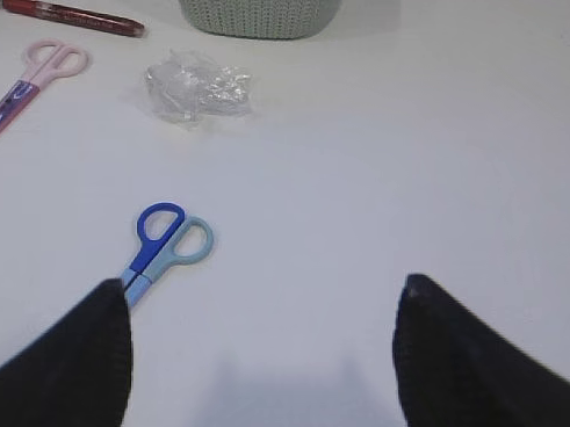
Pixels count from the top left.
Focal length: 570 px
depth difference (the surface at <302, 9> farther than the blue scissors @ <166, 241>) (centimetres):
9
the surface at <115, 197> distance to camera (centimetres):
40
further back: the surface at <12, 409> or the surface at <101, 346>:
surface at <101, 346>
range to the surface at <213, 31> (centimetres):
49
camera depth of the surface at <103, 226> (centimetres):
38
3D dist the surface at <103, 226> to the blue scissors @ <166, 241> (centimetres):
5
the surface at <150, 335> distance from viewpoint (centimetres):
34
